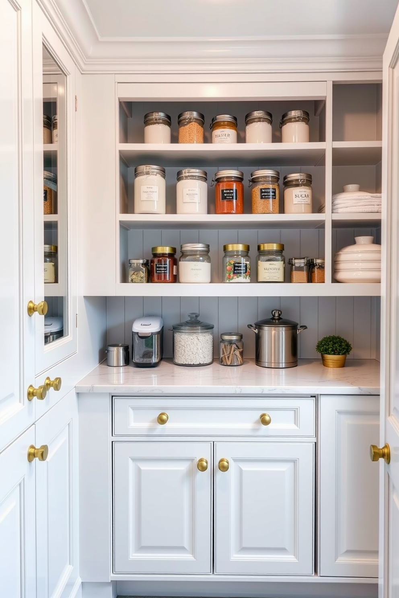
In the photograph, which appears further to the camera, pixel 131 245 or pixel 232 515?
pixel 131 245

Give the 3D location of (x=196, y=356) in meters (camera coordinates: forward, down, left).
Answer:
(1.96, 0.25, 0.01)

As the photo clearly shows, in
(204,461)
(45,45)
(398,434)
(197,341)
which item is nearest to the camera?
(398,434)

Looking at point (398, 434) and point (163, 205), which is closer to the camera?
point (398, 434)

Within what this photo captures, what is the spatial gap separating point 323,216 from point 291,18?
71 cm

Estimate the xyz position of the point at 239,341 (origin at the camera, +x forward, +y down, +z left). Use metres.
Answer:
(1.99, 0.19, -0.18)

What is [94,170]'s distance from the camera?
70.9 inches

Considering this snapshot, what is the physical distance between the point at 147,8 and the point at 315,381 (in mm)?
1455

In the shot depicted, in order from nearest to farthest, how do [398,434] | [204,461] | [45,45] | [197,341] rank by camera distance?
1. [398,434]
2. [45,45]
3. [204,461]
4. [197,341]

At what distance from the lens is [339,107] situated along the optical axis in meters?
2.07

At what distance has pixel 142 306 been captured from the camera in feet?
7.22

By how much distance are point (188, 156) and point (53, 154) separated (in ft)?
2.22

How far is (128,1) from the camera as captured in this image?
148 centimetres

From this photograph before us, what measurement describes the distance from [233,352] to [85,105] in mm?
1186

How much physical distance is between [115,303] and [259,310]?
2.32 feet

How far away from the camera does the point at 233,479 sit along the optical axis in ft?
5.47

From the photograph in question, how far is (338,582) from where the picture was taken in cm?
170

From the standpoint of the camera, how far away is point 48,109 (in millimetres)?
1371

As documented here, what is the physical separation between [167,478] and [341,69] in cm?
172

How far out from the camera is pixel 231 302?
218 cm

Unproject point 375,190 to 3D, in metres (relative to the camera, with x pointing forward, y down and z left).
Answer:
(2.10, -0.51, -0.82)

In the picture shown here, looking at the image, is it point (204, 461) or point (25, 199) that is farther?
point (204, 461)

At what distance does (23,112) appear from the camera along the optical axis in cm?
115
